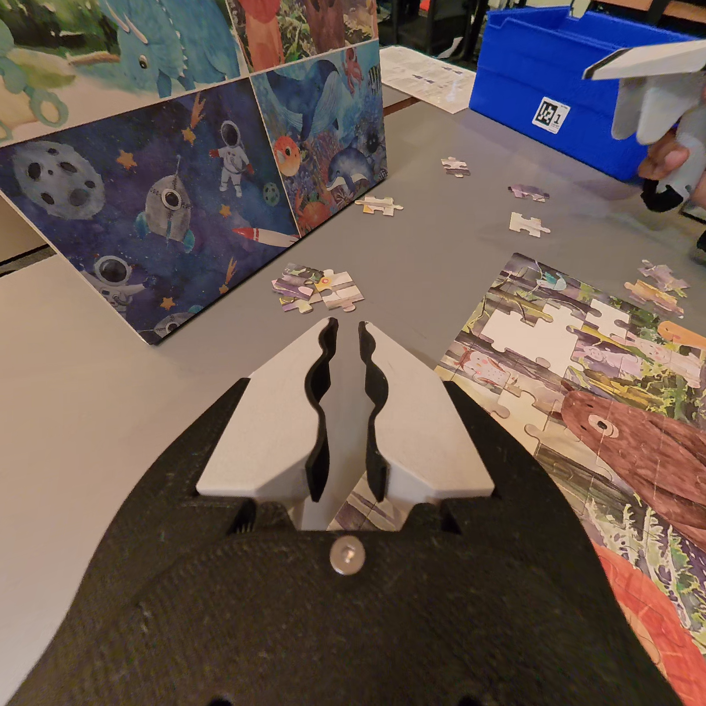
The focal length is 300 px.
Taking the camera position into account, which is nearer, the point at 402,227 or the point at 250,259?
the point at 250,259

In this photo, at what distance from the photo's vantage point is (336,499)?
6.19 inches

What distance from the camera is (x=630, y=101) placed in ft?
0.820

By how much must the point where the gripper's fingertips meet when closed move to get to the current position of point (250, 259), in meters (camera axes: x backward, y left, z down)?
(-0.081, 0.081, -0.060)

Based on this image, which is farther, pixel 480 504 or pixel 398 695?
pixel 480 504

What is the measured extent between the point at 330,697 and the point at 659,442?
0.810 feet

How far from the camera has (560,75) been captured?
37.3 cm

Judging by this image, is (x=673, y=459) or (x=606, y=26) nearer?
(x=673, y=459)

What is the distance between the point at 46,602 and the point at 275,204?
0.260 metres

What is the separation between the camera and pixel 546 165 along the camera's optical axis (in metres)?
0.392

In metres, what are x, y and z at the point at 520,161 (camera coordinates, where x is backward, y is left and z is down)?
(-0.392, -0.222, -0.253)

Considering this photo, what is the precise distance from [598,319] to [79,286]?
16.04 inches

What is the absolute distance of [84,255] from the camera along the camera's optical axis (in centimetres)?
15.4

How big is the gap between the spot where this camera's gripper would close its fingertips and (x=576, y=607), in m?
0.124

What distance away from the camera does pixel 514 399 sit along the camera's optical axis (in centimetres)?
19.7

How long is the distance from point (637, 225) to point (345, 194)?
32.2cm

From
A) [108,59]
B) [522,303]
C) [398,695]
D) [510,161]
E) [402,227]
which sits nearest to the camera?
[398,695]

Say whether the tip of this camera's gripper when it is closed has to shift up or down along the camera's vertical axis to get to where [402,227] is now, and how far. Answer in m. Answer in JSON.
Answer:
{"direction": "up", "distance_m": 0.110}

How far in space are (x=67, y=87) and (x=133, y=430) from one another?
166mm

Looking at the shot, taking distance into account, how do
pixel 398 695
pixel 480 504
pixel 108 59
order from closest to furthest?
pixel 398 695, pixel 480 504, pixel 108 59

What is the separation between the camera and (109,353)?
0.636ft

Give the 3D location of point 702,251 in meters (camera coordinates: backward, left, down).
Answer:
(-0.307, -0.362, -0.105)

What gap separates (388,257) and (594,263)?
199mm

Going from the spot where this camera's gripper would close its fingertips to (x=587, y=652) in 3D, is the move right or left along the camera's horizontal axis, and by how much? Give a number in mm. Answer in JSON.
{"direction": "right", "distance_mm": 32}

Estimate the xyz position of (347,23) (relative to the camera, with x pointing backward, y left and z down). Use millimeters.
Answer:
(-232, 4, -258)

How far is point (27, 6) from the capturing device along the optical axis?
0.383 feet

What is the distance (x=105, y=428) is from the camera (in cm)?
16.8
